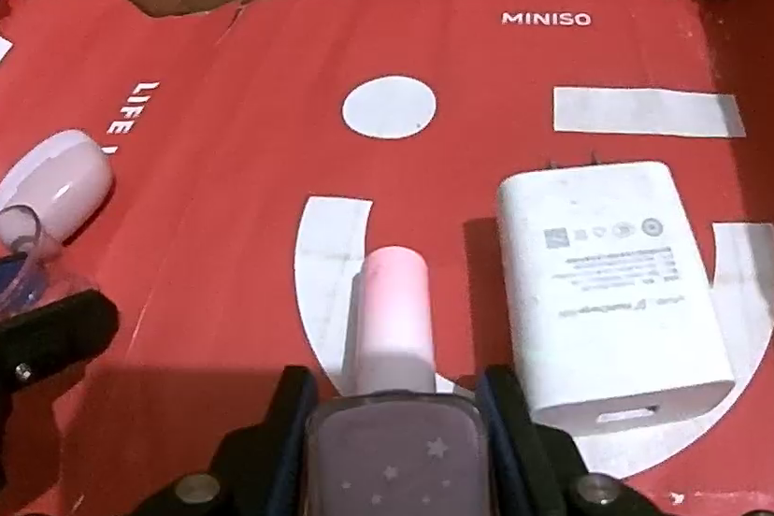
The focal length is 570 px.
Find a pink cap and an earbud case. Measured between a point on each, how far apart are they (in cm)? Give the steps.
Pink cap: at (394, 319), depth ≈ 12.4 cm
Earbud case: at (57, 188), depth ≈ 17.4 cm
Offset in the image plane ≈ 12.2 cm
Depth offset = 17.4 - 12.4 = 5.0 cm
Distance = √(offset in the image plane² + depth offset²) = √(12.2² + 5.0²) = 13.2 cm
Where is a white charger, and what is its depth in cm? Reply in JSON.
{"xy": [618, 286], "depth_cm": 11.3}
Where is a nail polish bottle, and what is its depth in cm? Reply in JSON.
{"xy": [403, 487], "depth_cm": 9.1}
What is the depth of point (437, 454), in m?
0.10
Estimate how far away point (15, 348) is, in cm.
11.8
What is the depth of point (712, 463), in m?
0.11
